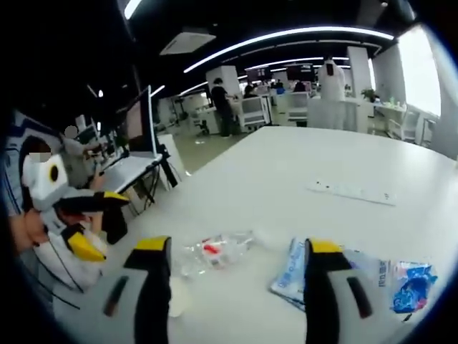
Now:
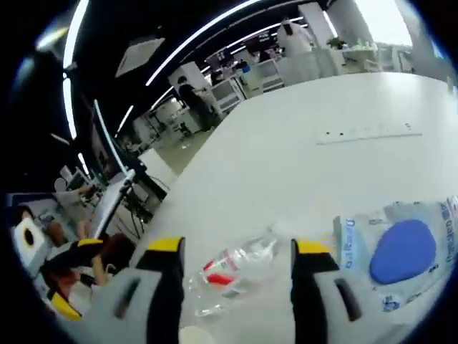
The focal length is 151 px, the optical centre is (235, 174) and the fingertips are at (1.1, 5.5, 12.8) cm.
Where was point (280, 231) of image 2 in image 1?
[256, 234]
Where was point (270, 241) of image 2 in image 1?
[246, 239]
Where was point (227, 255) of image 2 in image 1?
[221, 238]
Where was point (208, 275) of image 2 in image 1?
[205, 246]
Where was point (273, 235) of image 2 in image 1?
[251, 236]
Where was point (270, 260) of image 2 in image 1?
[244, 250]
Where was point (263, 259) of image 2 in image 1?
[240, 248]
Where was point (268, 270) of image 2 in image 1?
[240, 256]
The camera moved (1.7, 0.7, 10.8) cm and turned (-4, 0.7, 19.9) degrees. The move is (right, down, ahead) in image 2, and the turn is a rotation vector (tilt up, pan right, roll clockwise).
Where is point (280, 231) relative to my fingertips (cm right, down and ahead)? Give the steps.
In image 1: (256, 234)
Lens distortion: small
Corrected for the turn = (256, 234) rotated by (4, -0.7, -19.9) degrees = (271, 212)
Shift in y = 212 - 231 = -19 px
Pixels from centre = 212 - 174 = 38 px
Depth = (focal length × move down - pixels from centre × move ahead) / shift = (151 × 0.7 - 38 × 10.8) / (-19) = (105.7 - 410.4) / (-19) = -304.7 / (-19) = 16.0 cm
Right of the camera ≈ 5.2 cm
Down from the camera ≈ 6.6 cm
Offset = (right, down, depth) - fingertips = (5.2, 6.6, 16.0) - (1.1, 5.5, 12.8) = (4.1, 1.1, 3.2) cm
Would closing now pinch that exact spot? no
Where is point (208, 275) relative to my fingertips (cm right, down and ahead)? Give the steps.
In image 1: (205, 246)
Lens distortion: too large to triangulate
Estimated depth ≈ 13.9 cm
Right of the camera ≈ -3.0 cm
Down from the camera ≈ 11.3 cm
Offset = (right, down, depth) - fingertips = (-3.0, 11.3, 13.9) - (1.1, 5.5, 12.8) = (-4.1, 5.8, 1.1) cm
Would closing now pinch that exact spot? no
